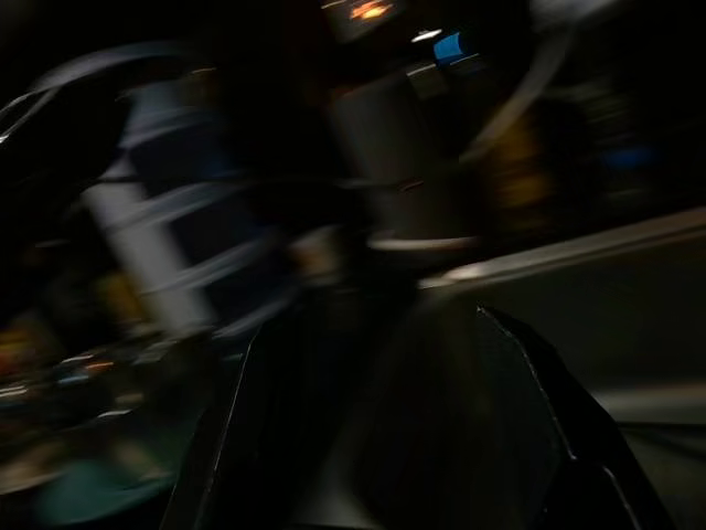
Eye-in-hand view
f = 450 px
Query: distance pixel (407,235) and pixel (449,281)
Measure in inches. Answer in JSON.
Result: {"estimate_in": 3}
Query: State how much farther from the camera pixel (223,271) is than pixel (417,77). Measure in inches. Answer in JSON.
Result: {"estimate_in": 4}
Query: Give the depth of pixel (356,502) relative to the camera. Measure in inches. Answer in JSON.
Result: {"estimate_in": 13}
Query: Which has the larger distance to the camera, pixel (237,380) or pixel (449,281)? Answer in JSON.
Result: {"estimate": "pixel (449,281)"}
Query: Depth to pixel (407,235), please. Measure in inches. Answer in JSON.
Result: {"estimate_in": 22}
